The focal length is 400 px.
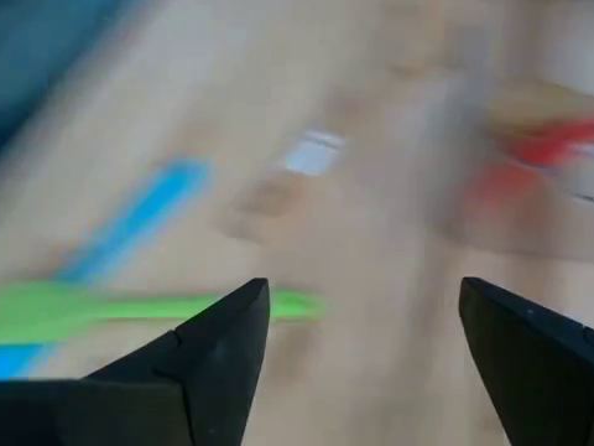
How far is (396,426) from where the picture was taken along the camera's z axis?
0.733ft

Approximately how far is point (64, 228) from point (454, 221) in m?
0.280

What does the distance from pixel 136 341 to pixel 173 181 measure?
0.114 metres

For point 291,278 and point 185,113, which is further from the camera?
point 185,113

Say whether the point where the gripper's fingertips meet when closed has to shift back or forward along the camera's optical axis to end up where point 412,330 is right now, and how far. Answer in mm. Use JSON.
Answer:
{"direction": "forward", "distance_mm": 138}

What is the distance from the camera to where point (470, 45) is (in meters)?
0.350

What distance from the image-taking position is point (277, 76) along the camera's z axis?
0.353m

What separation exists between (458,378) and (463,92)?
23.0 cm

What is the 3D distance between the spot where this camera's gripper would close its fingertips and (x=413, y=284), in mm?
163

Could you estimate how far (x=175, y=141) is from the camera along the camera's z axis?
0.330 m

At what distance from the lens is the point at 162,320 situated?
0.856 feet

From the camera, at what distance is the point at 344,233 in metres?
0.280

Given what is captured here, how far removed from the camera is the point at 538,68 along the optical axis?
331mm

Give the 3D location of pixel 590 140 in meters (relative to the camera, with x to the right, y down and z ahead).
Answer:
(0.178, -0.050, 0.226)

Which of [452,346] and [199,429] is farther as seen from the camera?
[452,346]

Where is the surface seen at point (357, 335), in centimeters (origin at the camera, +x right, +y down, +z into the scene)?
(3.8, 7.0, 24.8)

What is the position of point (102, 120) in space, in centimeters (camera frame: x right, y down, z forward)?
(-16.2, -8.5, 34.7)

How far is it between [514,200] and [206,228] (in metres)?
0.224

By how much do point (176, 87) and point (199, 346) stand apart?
0.332 m

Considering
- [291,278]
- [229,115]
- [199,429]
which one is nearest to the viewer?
[199,429]

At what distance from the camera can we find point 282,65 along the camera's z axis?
14.11 inches

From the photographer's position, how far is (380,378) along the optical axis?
0.236m

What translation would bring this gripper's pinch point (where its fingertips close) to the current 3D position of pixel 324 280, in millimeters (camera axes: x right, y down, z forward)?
(-1, 20, 158)

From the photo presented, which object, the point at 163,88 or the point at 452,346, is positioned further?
the point at 163,88

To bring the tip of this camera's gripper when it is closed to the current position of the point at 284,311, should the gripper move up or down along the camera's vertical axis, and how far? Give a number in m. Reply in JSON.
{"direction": "down", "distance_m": 0.037}

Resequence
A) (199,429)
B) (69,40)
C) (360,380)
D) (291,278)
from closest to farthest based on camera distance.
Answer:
(199,429) < (360,380) < (291,278) < (69,40)

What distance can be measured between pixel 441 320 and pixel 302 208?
0.122 meters
